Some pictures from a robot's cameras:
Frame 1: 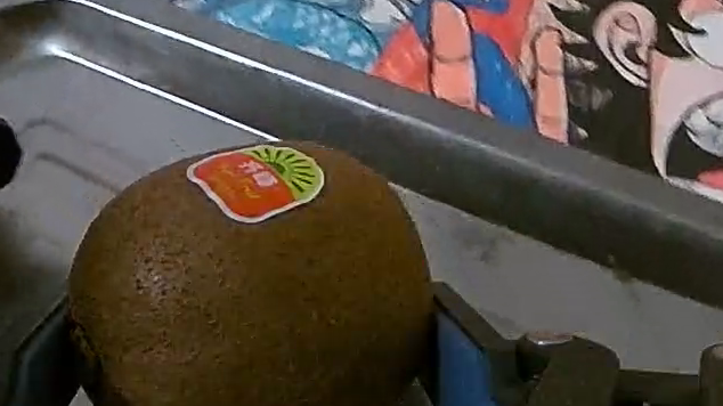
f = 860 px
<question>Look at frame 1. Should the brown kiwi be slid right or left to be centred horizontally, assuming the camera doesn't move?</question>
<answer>right</answer>
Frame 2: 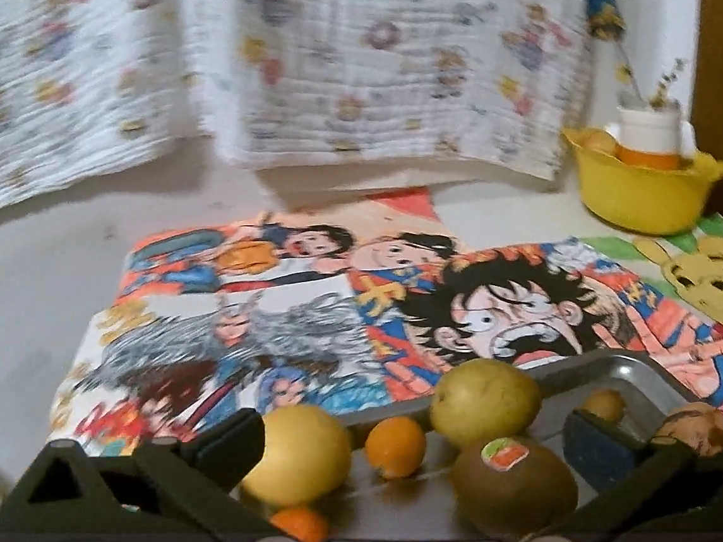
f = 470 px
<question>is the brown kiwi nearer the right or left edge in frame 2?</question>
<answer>right</answer>
